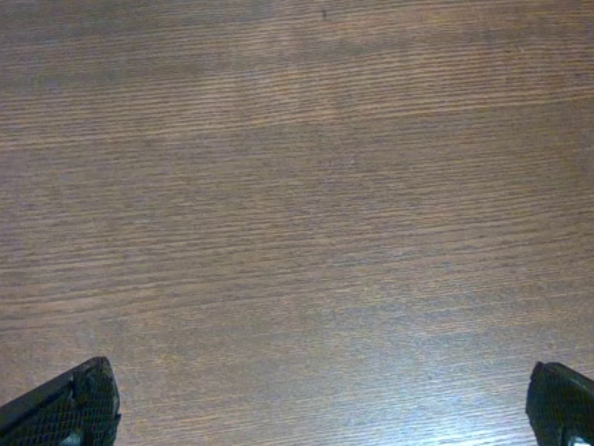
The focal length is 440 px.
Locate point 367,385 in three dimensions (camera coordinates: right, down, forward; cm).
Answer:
(4.4, 9.9, 26.7)

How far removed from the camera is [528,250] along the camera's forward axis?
27.7 cm

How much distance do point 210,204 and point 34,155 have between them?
10.7 centimetres

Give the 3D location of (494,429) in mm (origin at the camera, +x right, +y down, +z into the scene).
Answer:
(124, 129, 267)

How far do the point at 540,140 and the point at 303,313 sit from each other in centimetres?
19.3

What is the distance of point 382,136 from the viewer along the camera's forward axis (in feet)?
0.915

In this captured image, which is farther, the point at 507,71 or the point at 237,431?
the point at 507,71

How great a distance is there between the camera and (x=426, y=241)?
0.275m

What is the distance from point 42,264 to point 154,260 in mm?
63

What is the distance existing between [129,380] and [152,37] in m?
0.207

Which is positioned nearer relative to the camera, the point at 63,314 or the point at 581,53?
the point at 63,314

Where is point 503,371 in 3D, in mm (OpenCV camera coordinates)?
(131, 95, 270)

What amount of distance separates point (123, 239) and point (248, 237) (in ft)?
0.241

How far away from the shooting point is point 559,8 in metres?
0.290

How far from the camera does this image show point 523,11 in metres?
0.289

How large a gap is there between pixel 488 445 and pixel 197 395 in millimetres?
182

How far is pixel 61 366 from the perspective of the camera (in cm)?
26.3

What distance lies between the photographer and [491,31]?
0.287 m

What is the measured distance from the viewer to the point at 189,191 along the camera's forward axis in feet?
0.894

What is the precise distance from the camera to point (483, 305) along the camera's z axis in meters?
0.273
